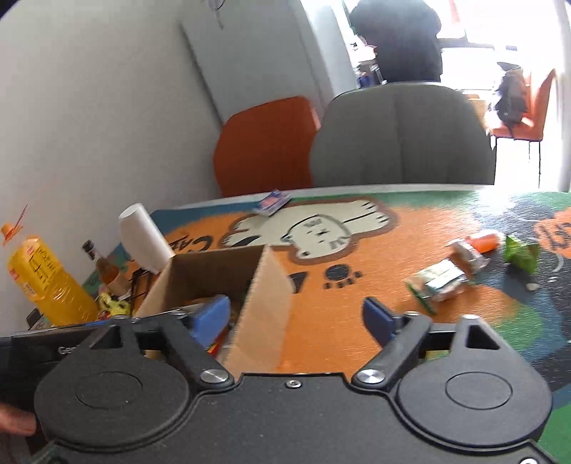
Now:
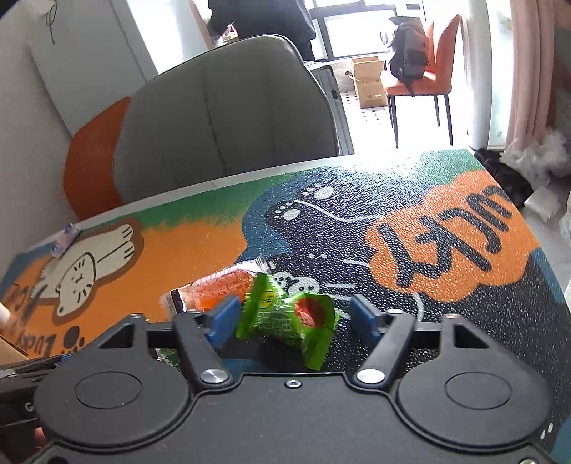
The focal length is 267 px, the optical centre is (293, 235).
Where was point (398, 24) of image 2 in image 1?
[505, 70]
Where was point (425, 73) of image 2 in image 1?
[523, 119]
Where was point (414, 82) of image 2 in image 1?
[515, 126]
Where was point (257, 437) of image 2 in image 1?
on the gripper
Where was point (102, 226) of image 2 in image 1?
[325, 198]
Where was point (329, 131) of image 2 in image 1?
[492, 167]
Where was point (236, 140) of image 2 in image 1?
[420, 158]
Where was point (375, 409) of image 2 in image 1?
on the gripper
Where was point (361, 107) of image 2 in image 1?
hidden
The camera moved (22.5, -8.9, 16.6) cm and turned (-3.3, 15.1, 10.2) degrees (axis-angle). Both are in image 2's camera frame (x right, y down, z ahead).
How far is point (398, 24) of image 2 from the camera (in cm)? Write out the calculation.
Match in image 1: (505, 70)
Lens distortion: too large to triangulate
Depth by eye ≈ 109.8 cm
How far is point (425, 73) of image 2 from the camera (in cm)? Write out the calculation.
Match in image 1: (523, 119)
Lens distortion: too large to triangulate
Depth by eye ≈ 126.2 cm
